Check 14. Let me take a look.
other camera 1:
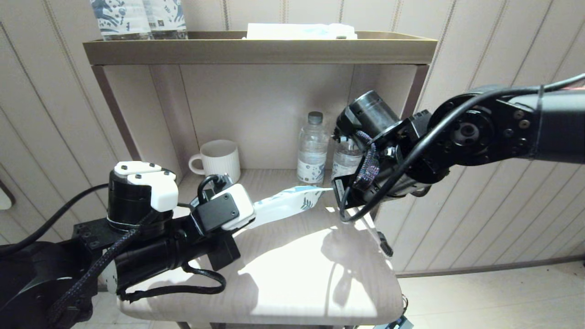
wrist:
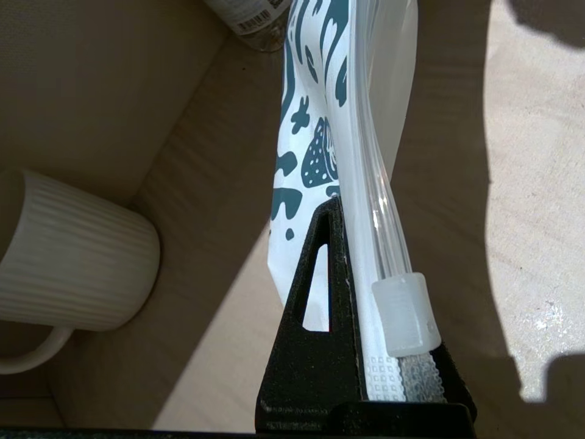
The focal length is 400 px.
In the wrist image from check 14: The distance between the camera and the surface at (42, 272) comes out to 8.9 in.
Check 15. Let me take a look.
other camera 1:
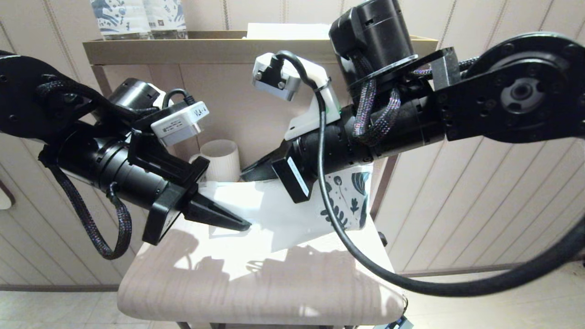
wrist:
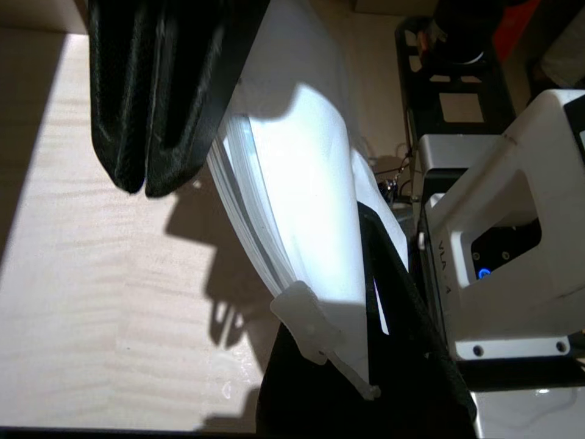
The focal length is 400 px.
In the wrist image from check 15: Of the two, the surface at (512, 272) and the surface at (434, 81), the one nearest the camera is the surface at (512, 272).
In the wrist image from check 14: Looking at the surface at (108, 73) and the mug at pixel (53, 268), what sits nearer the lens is the mug at pixel (53, 268).
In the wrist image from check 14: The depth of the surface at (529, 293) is 6.0 in.
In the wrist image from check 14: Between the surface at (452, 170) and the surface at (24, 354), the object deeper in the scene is the surface at (24, 354).
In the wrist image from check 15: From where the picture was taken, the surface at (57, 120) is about 12.2 in away.
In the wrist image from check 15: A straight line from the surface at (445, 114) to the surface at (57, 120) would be 17.9 in long.
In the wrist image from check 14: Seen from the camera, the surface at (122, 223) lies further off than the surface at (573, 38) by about 3.9 in.
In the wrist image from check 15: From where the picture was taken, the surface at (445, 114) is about 21.1 in away.
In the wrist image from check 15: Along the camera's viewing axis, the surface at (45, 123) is 12.1 in out.
